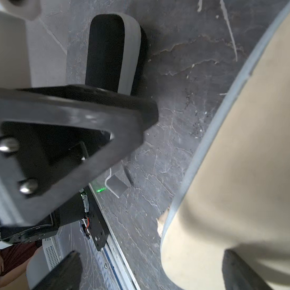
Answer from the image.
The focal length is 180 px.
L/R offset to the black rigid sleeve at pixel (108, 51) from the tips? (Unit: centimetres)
5.1 to the left
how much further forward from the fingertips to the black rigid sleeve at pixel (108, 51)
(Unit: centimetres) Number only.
15.3
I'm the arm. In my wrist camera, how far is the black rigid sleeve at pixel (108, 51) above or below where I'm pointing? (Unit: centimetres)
9.8 up
